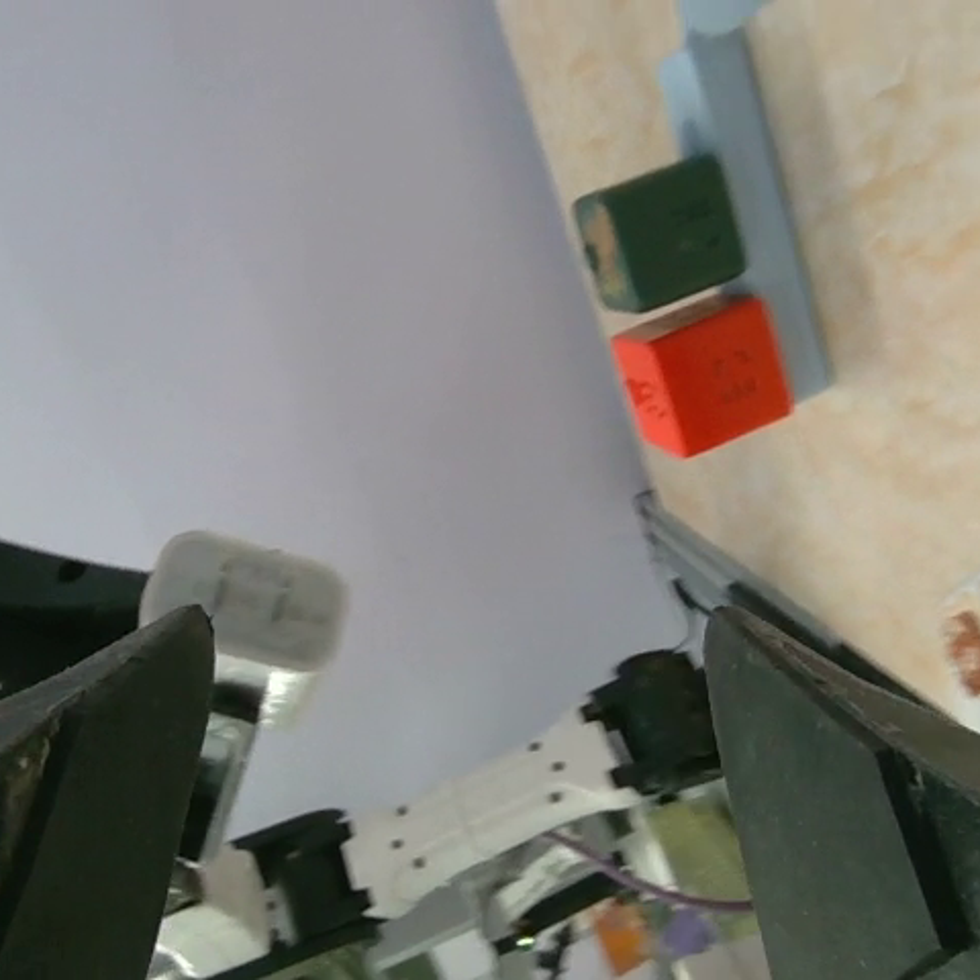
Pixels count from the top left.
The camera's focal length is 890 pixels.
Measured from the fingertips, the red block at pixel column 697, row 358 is 11.3 inches away.
